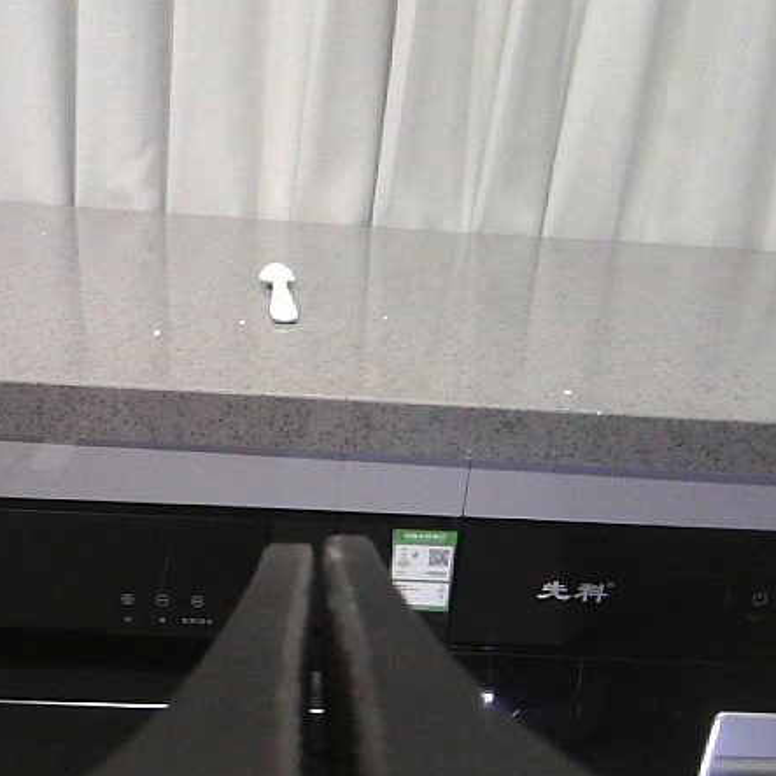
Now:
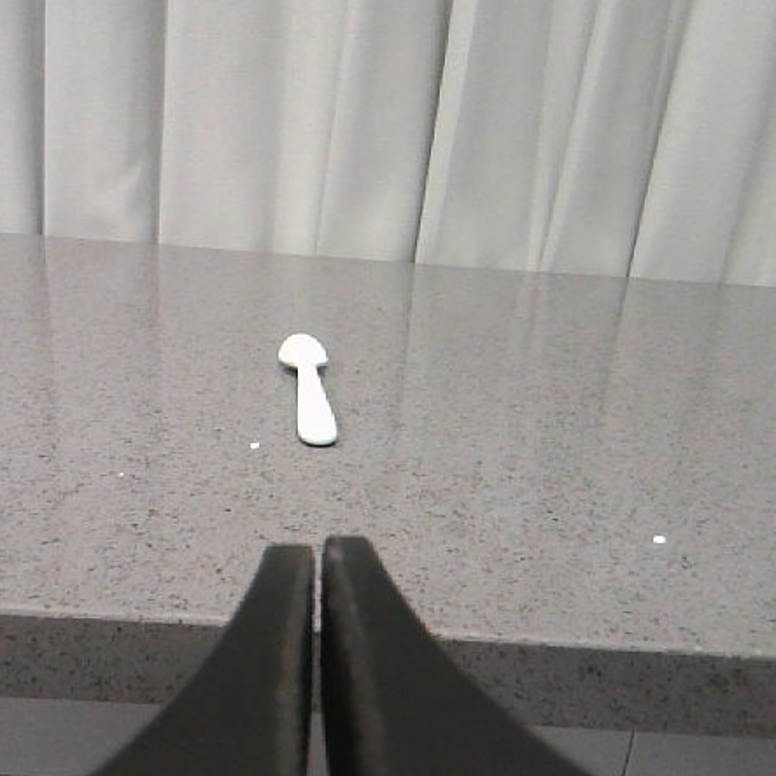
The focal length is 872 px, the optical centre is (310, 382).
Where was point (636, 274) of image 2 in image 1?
[546, 234]
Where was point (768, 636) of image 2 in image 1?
[541, 401]
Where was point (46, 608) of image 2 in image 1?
[120, 384]
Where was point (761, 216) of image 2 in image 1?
[644, 187]
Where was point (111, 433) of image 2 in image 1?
[146, 315]
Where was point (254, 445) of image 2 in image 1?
[242, 322]
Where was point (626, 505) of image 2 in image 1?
[481, 352]
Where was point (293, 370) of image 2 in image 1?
[269, 285]
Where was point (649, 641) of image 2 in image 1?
[468, 401]
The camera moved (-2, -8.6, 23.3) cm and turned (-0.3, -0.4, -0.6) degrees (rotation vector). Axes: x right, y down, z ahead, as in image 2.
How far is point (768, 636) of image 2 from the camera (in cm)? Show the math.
Same point in image 1: (541, 401)
Lens distortion: small
Without the rotation = (541, 401) rotated by (0.3, 0.4, 0.6) degrees = (547, 399)
Parallax in y = 399 - 636 = -237 px
Pixels from centre = 399 - 382 = 17 px
Depth = (focal length · move down - pixels from centre · move ahead) / parallax = (872 · (-8.6) - 17 · 23.3) / (-237) = (-7499.2 - 396.1) / (-237) = -7895.3 / (-237) = 33.3 cm
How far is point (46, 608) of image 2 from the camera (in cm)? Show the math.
Same point in image 1: (120, 384)
Lens distortion: small
Without the rotation = (120, 384) rotated by (0.3, 0.4, 0.6) degrees = (126, 377)
Parallax in y = 377 - 608 = -231 px
Pixels from centre = 377 - 382 = -5 px
Depth = (focal length · move down - pixels from centre · move ahead) / parallax = (872 · (-8.6) - (-5) · 23.3) / (-231) = (-7499.2 - (-116.5)) / (-231) = -7382.7 / (-231) = 32.0 cm
